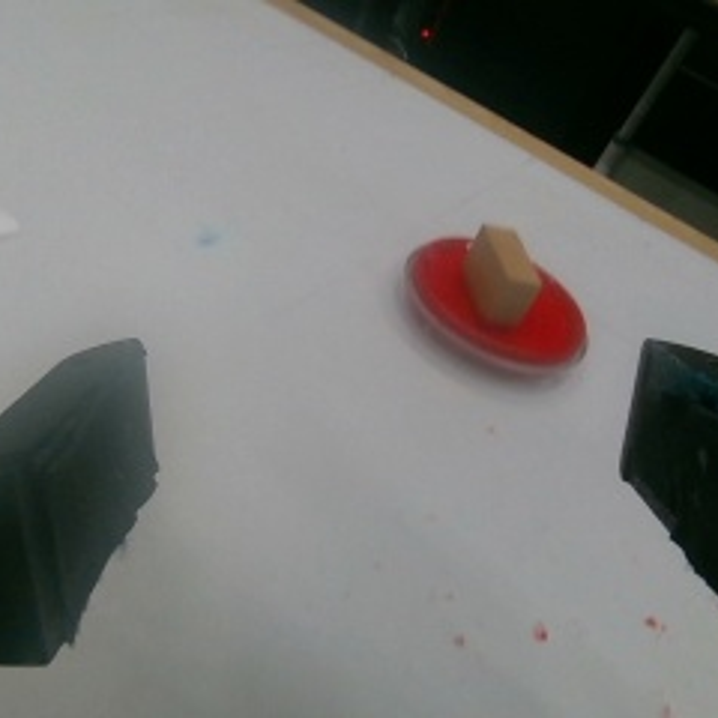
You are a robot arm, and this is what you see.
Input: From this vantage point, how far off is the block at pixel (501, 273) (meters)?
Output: Around 0.236 m.
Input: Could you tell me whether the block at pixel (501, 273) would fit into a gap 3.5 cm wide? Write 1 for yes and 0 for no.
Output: 1
